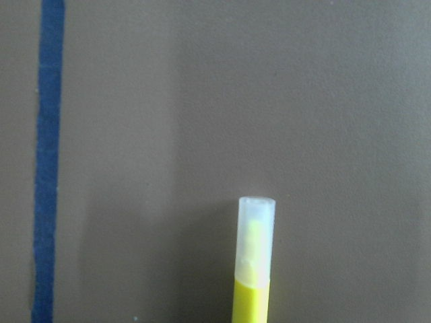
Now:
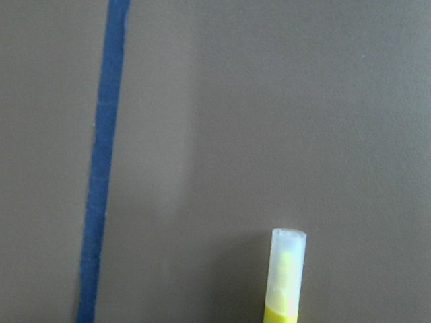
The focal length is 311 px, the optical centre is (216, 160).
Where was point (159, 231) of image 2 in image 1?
[117, 206]
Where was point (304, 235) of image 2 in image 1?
[273, 202]
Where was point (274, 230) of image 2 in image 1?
[241, 199]
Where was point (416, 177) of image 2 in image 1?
[392, 135]
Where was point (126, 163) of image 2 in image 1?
[76, 132]
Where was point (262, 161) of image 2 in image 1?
[226, 124]
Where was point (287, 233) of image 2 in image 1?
[254, 201]
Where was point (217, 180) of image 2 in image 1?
[178, 146]
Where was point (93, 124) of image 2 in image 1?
[36, 90]
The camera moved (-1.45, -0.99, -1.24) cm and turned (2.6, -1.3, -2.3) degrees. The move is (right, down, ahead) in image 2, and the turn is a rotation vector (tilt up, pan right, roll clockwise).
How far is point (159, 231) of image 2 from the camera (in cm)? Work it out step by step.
Same point in image 1: (117, 206)
Lens distortion: small
Corrected for the turn = (117, 206) rotated by (-2.6, 1.3, 2.3) degrees = (122, 216)
Disparity in x = 122 − 159 = -37 px
Pixels from centre = 122 − 216 = -94 px
Depth = (focal length × move right − pixels from centre × move ahead) / disparity = (311 × (-1.45) − (-94) × (-1.24)) / (-37) = (-450.95 − 116.56) / (-37) = -567.51 / (-37) = 15.3 cm
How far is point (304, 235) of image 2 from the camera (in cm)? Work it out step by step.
Same point in image 1: (273, 202)
Lens distortion: small
Corrected for the turn = (273, 202) rotated by (-2.6, 1.3, 2.3) degrees = (279, 219)
Disparity in x = 279 − 304 = -25 px
Pixels from centre = 279 − 216 = 63 px
Depth = (focal length × move right − pixels from centre × move ahead) / disparity = (311 × (-1.45) − 63 × (-1.24)) / (-25) = (-450.95 − (-78.12)) / (-25) = -372.83 / (-25) = 14.9 cm
